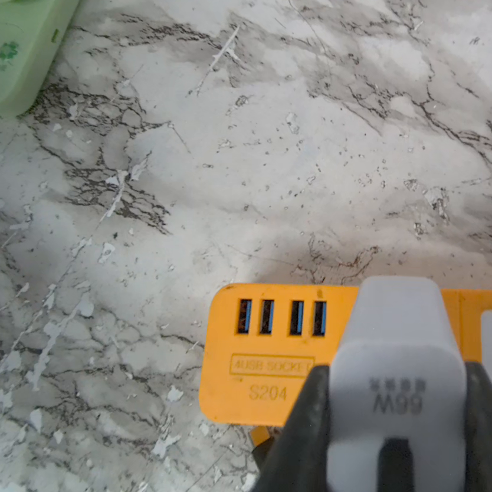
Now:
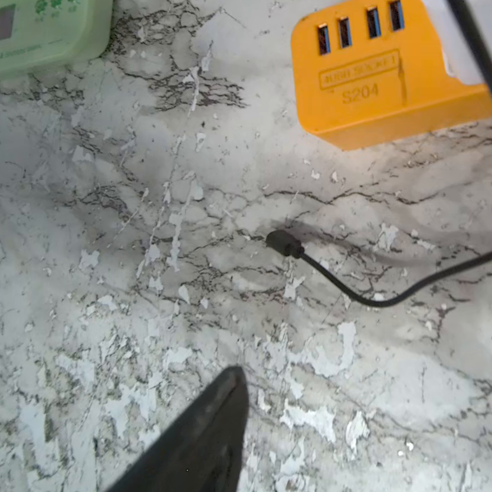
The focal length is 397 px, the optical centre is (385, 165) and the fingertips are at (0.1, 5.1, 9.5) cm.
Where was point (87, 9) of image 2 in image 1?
[18, 74]
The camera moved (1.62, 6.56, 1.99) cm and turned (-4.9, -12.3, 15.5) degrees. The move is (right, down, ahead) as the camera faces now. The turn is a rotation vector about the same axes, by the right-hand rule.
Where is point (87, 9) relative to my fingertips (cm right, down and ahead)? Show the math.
Same point in image 1: (18, 74)
Lens distortion: small
Corrected for the turn = (18, 74) rotated by (4.9, 12.3, -15.5) degrees = (135, 132)
Parallax in y = 132 - 9 = 123 px
Pixels from centre = 132 - 165 = -33 px
Depth = (focal length * move down - pixels from centre * move ahead) / parallax = (397 * 6.56 - (-33) * 1.99) / 123 = (2604.32 - (-65.67)) / 123 = 2669.99 / 123 = 21.7 cm
Right of the camera: about -16.4 cm
Down from the camera: about -8.0 cm
From the fingertips = (right, down, depth) - fingertips = (-16.4, -8.0, 21.7) - (0.1, 5.1, 9.5) = (-16.5, -13.1, 12.2) cm
If I closed now, would that point be between the fingertips? no
